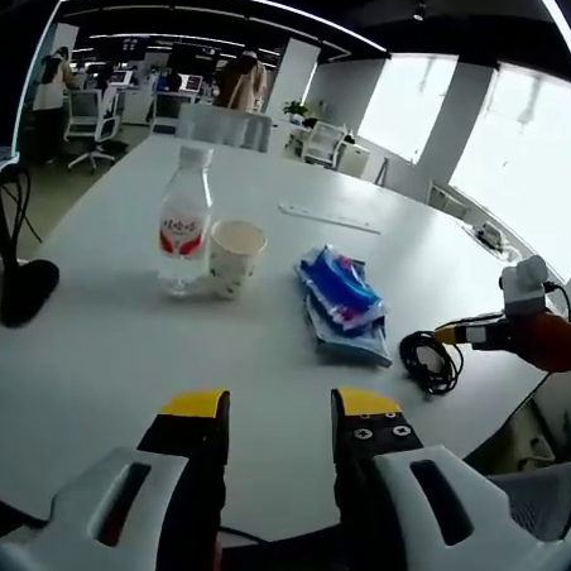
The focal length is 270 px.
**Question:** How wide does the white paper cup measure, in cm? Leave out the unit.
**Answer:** 5.3

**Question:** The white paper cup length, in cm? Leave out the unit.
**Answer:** 9.4

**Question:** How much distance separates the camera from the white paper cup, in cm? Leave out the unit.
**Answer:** 34.0

